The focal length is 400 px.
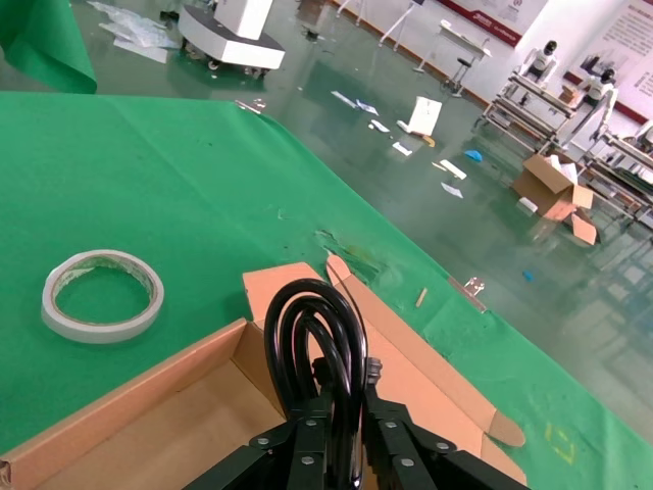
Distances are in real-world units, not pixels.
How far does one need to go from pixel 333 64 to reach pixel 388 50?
8.529ft

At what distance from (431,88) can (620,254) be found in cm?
338.7

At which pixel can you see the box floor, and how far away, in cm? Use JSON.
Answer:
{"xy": [173, 419], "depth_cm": 30.0}

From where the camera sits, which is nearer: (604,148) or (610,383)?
(610,383)

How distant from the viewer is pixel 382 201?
2.627 metres

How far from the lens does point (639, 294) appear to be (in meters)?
3.729

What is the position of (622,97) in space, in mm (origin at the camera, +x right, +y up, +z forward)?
(4322, 2205, 5806)

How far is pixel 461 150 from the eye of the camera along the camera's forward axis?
4.359 meters

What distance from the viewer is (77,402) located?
0.921 ft

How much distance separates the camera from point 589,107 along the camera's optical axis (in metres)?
5.640

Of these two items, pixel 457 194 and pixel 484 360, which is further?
pixel 457 194

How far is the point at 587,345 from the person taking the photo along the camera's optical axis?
2556mm

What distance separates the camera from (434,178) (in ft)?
11.057

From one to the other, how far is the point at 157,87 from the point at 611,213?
5841 mm

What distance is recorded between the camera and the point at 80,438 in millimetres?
243

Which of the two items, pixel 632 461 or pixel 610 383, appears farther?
pixel 610 383

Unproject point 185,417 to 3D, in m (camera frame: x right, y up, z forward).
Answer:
(-0.110, -0.130, 0.305)

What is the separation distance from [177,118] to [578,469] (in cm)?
71.9
